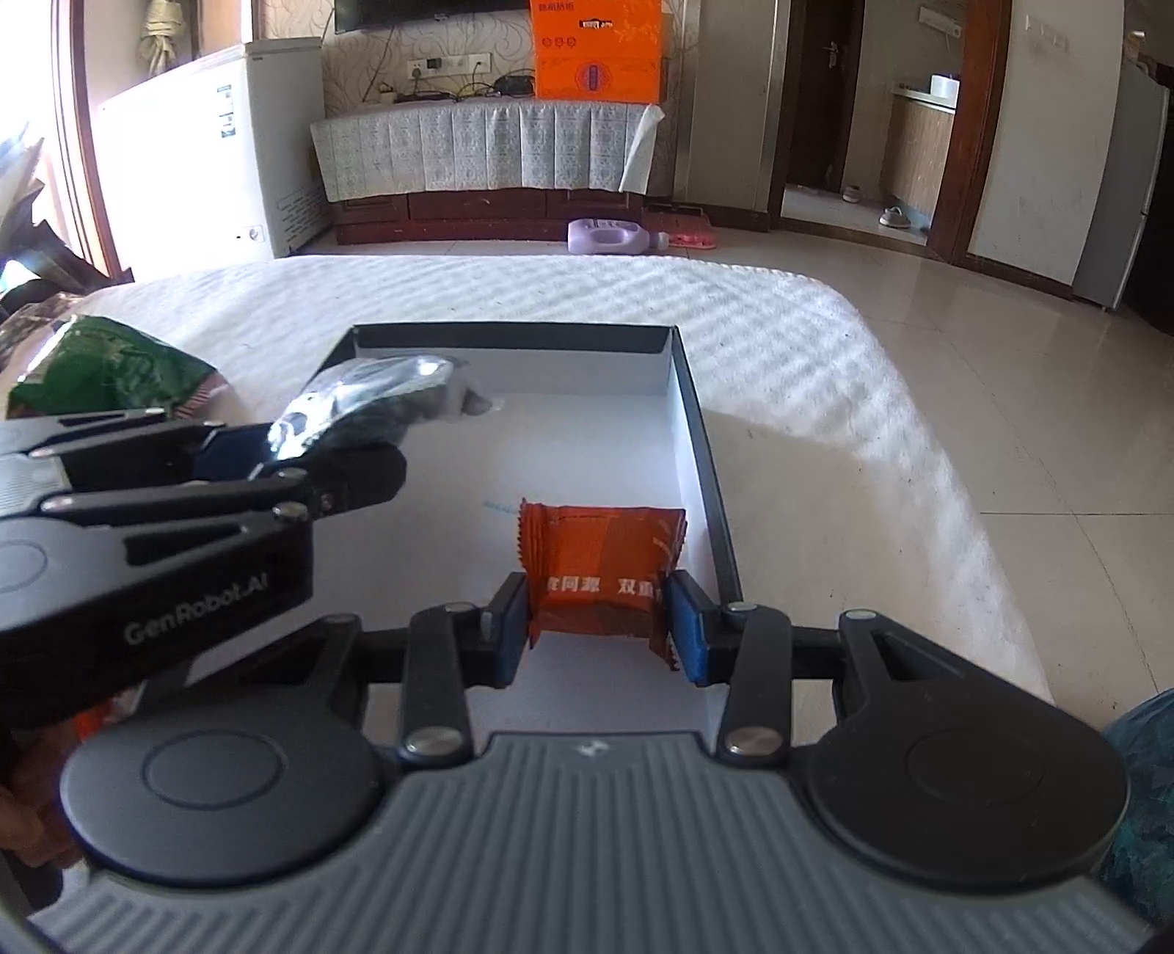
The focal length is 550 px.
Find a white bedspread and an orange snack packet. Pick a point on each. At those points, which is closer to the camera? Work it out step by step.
White bedspread: pixel (807, 353), depth ≈ 34.1 cm
Orange snack packet: pixel (602, 566), depth ≈ 13.7 cm
Compare the depths: 13.7 < 34.1
Closer to the camera: orange snack packet
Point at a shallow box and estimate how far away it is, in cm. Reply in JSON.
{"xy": [686, 382], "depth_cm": 24.3}
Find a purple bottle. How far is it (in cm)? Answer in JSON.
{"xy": [613, 235], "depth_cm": 169.6}
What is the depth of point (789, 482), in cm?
24.9
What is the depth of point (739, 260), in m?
1.849
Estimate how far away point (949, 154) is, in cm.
190.2
